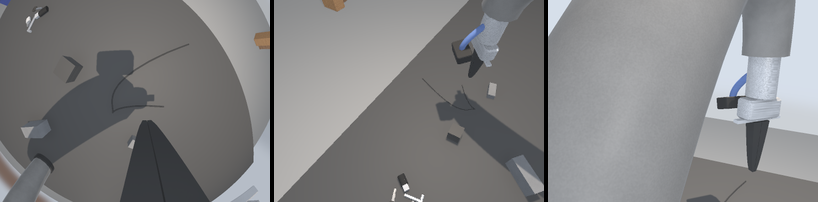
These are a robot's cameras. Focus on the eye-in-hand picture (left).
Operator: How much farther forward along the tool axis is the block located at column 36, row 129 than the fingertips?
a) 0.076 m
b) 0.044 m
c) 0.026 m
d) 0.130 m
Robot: b)
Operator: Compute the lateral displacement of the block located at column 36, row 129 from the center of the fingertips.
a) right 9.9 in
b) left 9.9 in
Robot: b)
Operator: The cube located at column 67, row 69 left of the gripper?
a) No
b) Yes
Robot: b)
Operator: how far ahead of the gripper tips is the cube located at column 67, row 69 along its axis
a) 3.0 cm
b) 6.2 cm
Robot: b)
